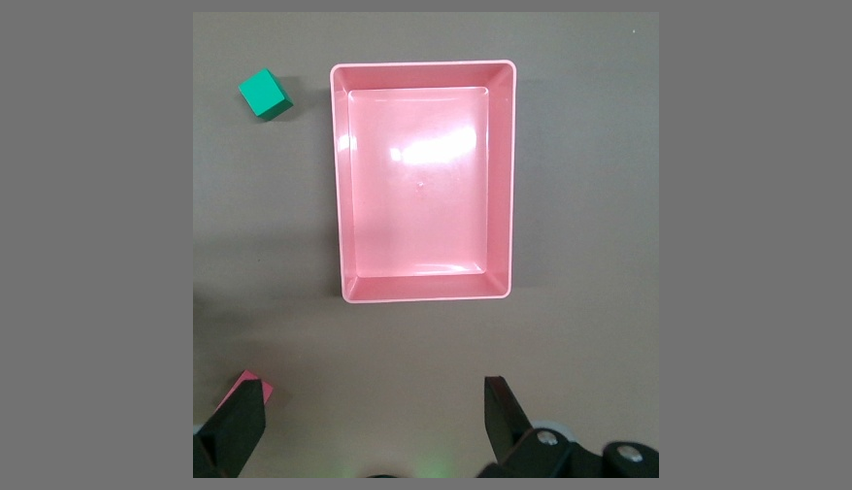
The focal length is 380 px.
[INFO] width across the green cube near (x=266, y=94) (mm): 55
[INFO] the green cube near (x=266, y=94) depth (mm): 529
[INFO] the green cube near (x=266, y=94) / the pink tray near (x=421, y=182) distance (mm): 262
